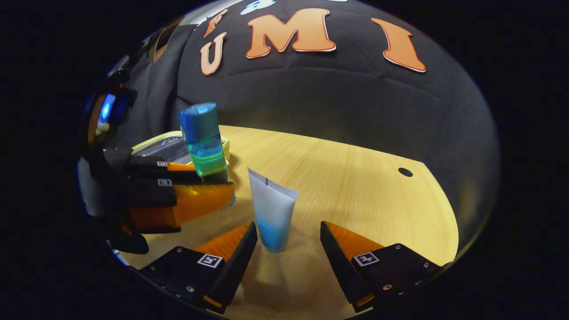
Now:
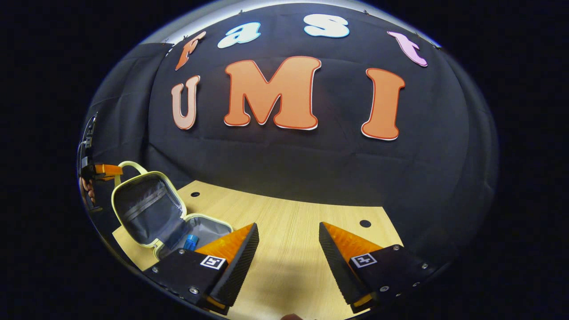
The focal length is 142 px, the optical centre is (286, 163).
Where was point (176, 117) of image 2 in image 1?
[203, 66]
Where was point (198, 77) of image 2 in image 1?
[224, 33]
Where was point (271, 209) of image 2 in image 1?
[288, 141]
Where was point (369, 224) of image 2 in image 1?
[410, 173]
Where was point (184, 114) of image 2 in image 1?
[210, 62]
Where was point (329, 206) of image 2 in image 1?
[360, 148]
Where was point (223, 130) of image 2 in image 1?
[245, 64]
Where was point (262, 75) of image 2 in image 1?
[279, 21]
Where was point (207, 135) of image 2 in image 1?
[231, 72]
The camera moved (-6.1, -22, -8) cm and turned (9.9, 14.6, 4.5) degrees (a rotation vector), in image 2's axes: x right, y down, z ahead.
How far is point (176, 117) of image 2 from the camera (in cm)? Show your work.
Same point in image 1: (203, 66)
Lens distortion: too large to triangulate
Estimated depth ≈ 55.5 cm
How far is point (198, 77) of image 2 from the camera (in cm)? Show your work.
Same point in image 1: (224, 33)
Lens distortion: too large to triangulate
Estimated depth ≈ 44.7 cm
